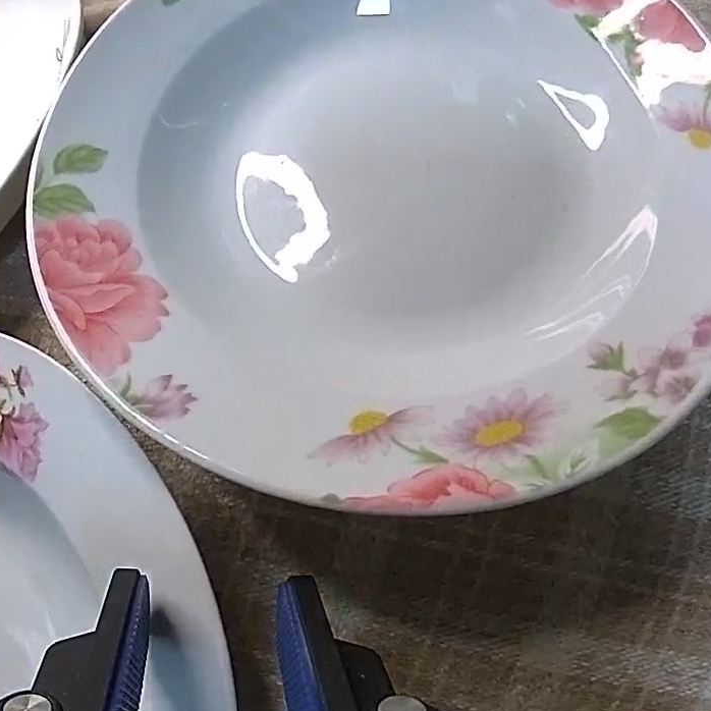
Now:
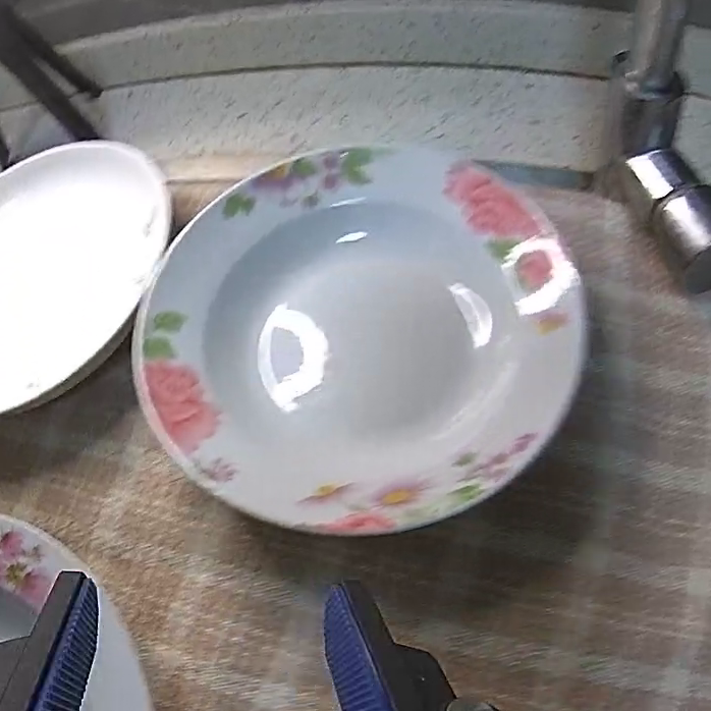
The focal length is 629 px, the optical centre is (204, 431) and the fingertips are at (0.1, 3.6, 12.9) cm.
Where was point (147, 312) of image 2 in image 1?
[43, 150]
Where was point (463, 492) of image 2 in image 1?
[624, 421]
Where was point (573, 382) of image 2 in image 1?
out of view
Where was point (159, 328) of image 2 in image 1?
[63, 171]
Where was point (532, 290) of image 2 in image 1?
[664, 85]
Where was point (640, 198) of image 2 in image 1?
out of view
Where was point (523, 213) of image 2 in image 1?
out of view
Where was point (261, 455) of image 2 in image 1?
[244, 365]
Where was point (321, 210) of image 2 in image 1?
out of view
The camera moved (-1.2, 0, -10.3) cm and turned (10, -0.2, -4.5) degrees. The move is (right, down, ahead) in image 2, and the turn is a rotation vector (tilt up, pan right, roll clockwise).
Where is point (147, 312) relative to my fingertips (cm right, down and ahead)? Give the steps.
Match in image 1: (43, 150)
Lens distortion: too large to triangulate
Depth by eye ≈ 26.6 cm
Right of the camera = (x − centre x) × depth / focal length = (147 − 204) × 26.6 / 629 = -2.4 cm
Down from the camera = (y − centre y) × depth / focal length = (312 − 431) × 26.6 / 629 = -5.0 cm
From the fingertips = (right, down, depth) − fingertips = (-2.4, -5.0, 26.6) − (0.1, 3.6, 12.9) = (-2.5, -8.6, 13.7) cm
Is that point where the fingertips would close? no
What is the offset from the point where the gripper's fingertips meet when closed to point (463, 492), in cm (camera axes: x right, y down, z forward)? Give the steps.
Match in image 1: (624, 421)
Lens distortion: too large to triangulate
Depth by eye ≈ 19.3 cm
Right of the camera ≈ 8.5 cm
Down from the camera ≈ 2.0 cm
From the fingertips = (right, down, depth) − fingertips = (8.5, 2.0, 19.3) − (0.1, 3.6, 12.9) = (8.4, -1.6, 6.4) cm
Is that point where the fingertips would close? no
